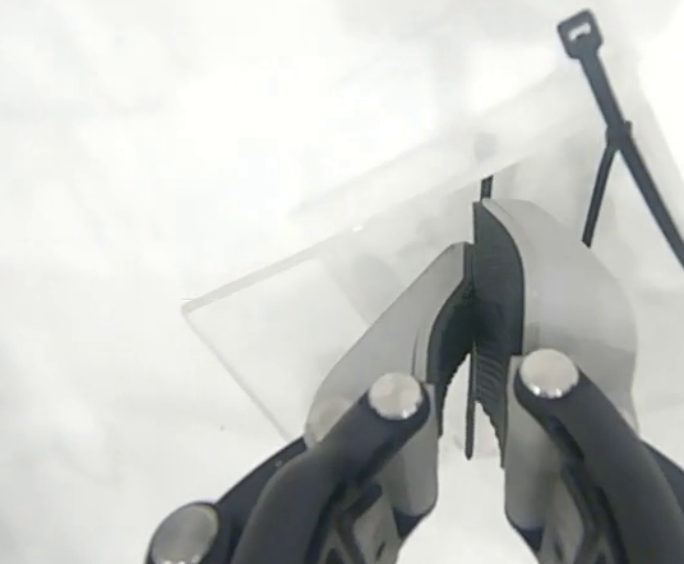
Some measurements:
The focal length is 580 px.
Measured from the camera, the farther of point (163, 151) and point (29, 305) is point (29, 305).
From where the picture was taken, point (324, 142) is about 135 mm away.
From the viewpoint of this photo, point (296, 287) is 164 mm away.
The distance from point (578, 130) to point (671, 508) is 73 mm.
